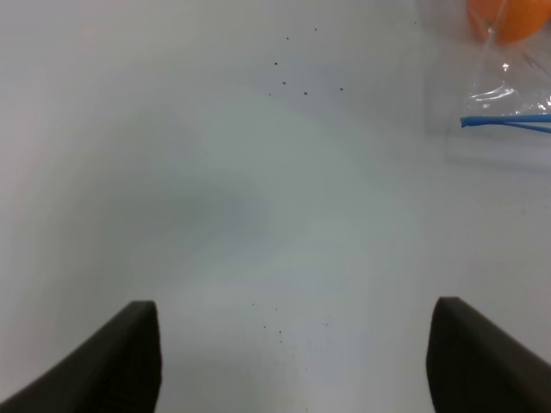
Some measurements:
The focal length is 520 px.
(1) For the spot at pixel (436, 89) and the spot at pixel (415, 310), which is farther from the camera?
Solution: The spot at pixel (436, 89)
(2) quick q: the spot at pixel (468, 187) under 30 inches from the cam?
Solution: Yes
(3) how far away is the spot at pixel (272, 180) from the camera in this shot
Answer in inches.
Solution: Approx. 16.6 inches
(4) How far is the spot at pixel (473, 28) from me, looking through this camera? Answer in inches.
Solution: Approx. 20.3 inches
(5) Along the camera's optical axis, how much farther is the spot at pixel (102, 48) than the spot at pixel (380, 240)? Answer in inches.
Solution: Approx. 3.4 inches
